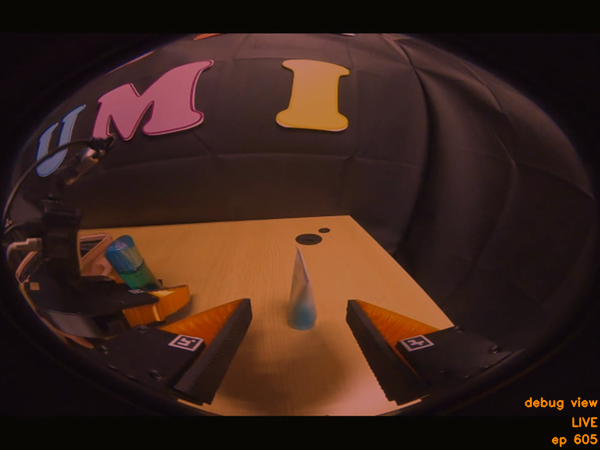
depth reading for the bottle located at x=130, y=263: 149 millimetres
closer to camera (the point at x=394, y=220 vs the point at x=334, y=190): the point at x=334, y=190
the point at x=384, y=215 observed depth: 563 millimetres
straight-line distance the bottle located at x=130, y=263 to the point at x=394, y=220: 650 millimetres
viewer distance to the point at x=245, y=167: 414 millimetres
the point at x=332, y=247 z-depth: 382 millimetres
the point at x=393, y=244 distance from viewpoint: 640 millimetres
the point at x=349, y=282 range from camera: 282 millimetres
